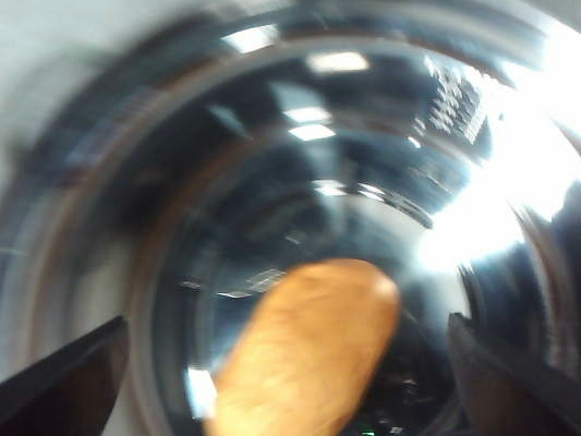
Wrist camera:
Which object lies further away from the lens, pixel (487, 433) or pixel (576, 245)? pixel (576, 245)
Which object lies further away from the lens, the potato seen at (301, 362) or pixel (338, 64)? pixel (338, 64)
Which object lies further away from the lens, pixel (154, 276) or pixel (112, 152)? pixel (154, 276)
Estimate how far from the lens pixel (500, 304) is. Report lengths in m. approximately 0.216 m
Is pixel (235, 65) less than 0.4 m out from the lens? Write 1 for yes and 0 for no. 1
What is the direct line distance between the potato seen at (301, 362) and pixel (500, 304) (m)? approximately 0.100 m
